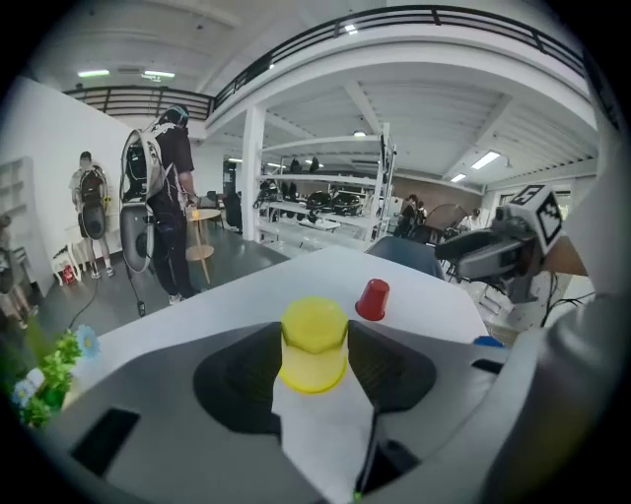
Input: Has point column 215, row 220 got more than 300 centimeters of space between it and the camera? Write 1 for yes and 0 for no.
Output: 1
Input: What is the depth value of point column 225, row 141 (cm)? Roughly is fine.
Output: The camera sees point column 225, row 141 at a depth of 369 centimeters.
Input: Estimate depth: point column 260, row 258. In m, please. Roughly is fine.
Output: Point column 260, row 258 has a depth from the camera of 2.17 meters.
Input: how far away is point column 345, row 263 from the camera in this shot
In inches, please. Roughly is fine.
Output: Point column 345, row 263 appears at a camera distance of 22 inches.
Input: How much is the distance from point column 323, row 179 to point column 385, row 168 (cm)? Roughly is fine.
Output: Point column 323, row 179 and point column 385, row 168 sit about 65 centimeters from each other.
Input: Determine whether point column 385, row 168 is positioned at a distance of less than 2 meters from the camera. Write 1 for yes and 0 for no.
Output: 1
